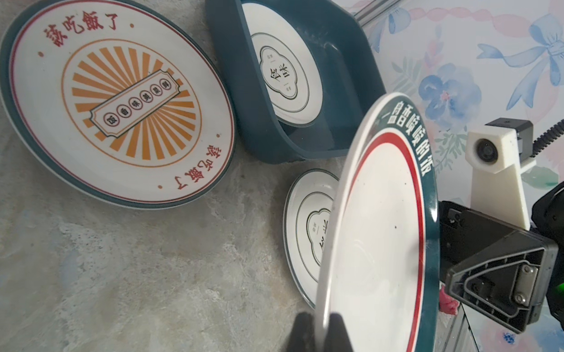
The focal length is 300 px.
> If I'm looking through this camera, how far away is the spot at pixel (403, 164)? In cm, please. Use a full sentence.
In camera coordinates, the spot at pixel (403, 164) has a depth of 17.7 cm.
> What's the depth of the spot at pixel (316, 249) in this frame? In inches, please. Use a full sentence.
From the lens, the spot at pixel (316, 249) is about 15.5 in away.
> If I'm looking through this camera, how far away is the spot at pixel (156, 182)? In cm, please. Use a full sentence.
Measured from the camera, the spot at pixel (156, 182) is 27.5 cm away.
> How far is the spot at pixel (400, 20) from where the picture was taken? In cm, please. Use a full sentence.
The distance between the lens and the spot at pixel (400, 20) is 73.2 cm.
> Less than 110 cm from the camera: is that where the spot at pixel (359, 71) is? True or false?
true
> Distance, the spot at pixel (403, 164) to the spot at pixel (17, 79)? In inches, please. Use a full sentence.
The Euclidean distance from the spot at pixel (403, 164) to the spot at pixel (17, 79) measures 10.0 in.
